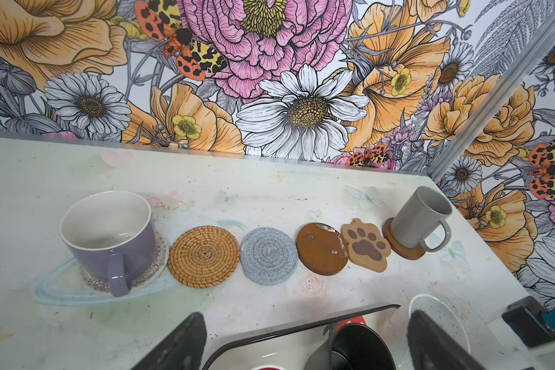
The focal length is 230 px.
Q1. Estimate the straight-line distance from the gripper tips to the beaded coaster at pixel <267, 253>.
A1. Estimated at 13.0 in.

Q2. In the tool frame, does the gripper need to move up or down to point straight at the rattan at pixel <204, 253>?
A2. To aim directly at the rattan at pixel <204, 253>, the end effector must shift, in its own frame, down.

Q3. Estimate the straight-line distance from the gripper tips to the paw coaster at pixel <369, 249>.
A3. Estimated at 16.8 in.

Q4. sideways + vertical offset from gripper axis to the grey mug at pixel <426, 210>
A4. The alignment correction needed for the grey mug at pixel <426, 210> in the gripper's own frame is 9.6 in right and 5.7 in down.

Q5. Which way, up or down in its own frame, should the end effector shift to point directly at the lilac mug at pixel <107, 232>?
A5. For pointing at the lilac mug at pixel <107, 232>, the required vertical shift in the tool frame is down.

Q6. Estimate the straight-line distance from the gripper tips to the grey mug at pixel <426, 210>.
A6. Estimated at 17.3 in.

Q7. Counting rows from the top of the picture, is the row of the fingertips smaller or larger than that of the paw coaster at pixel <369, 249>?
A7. The row number is larger for the fingertips.

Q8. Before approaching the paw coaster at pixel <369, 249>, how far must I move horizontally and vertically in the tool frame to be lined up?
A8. To line the gripper up with the paw coaster at pixel <369, 249> in its own frame, it should move 5.4 in right and 9.1 in down.

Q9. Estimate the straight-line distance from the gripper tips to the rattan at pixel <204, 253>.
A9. Estimated at 13.2 in.

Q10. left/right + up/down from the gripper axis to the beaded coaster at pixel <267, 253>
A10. Move the gripper 2.7 in left and 7.2 in down.

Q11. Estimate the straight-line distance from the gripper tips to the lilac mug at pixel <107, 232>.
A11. Estimated at 14.6 in.

